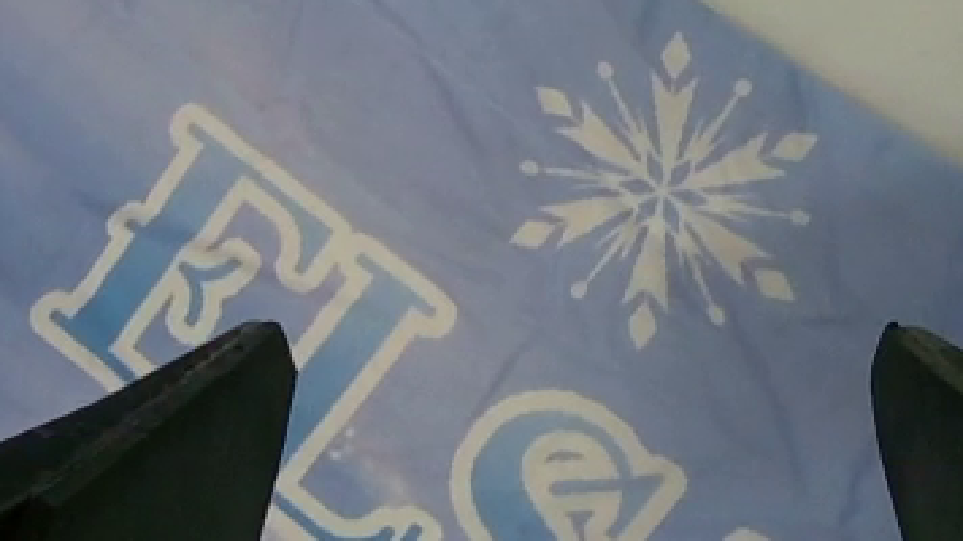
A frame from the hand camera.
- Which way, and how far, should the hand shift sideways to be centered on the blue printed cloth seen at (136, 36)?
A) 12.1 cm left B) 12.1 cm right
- A) 12.1 cm left
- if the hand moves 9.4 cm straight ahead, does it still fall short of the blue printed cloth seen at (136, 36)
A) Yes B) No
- A) Yes
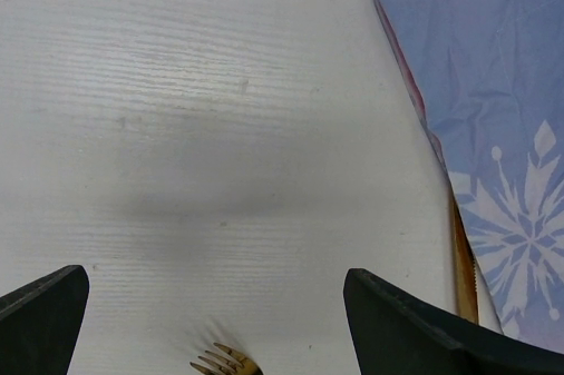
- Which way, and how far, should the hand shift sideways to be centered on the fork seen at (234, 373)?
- 0.7 cm right.
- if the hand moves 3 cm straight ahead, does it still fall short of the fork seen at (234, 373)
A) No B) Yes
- A) No
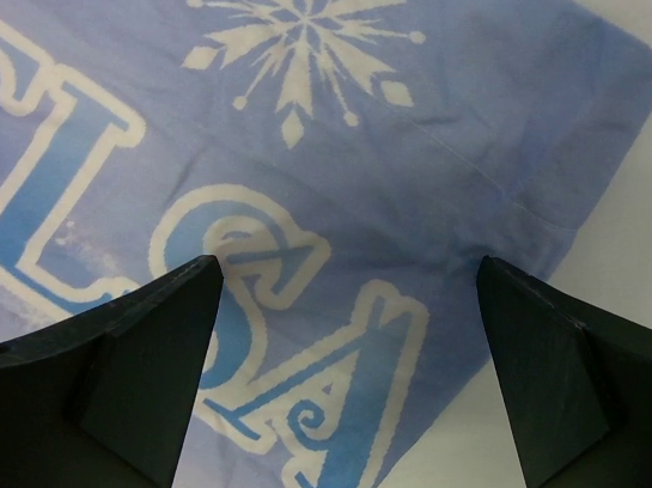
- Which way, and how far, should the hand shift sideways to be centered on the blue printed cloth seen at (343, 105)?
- 0.1 cm left.
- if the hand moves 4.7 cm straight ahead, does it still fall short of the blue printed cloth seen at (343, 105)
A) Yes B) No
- B) No
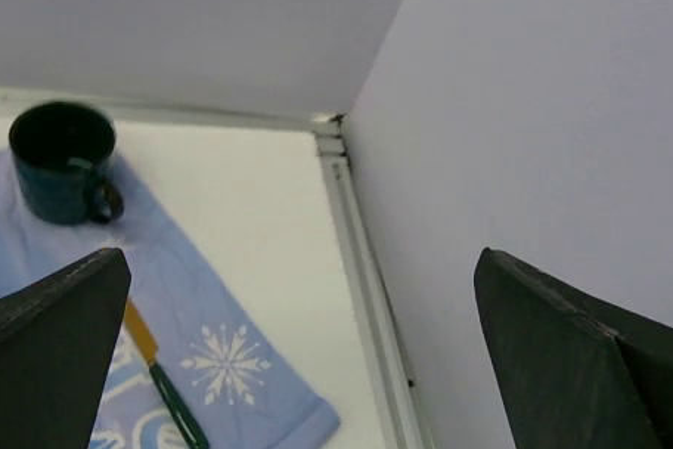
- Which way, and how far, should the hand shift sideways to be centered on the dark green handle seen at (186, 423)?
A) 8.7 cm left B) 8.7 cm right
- A) 8.7 cm left
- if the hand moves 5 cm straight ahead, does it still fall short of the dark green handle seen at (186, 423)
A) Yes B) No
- A) Yes
